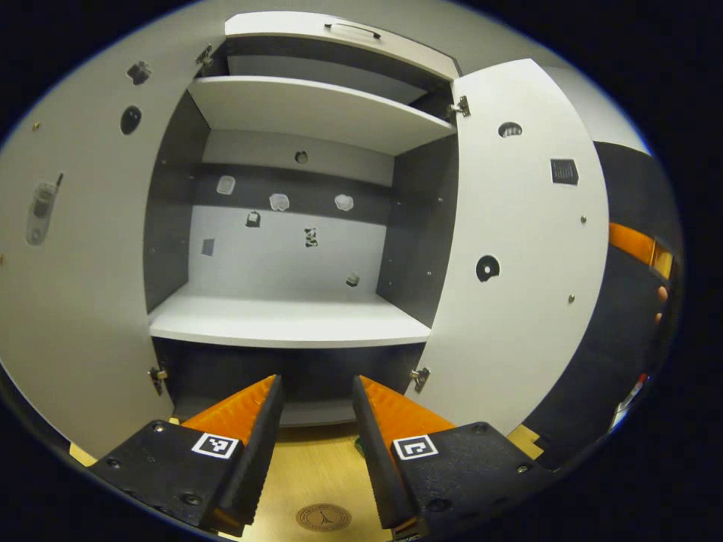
Kindly provide the distance between the surface at x=230, y=106 and the surface at x=431, y=274. Report lengths in mm.
536

depth from camera for the surface at x=230, y=293
Report lengths in mm.
446

Distance from the surface at x=425, y=214 to the surface at x=230, y=293 (mm)?
448

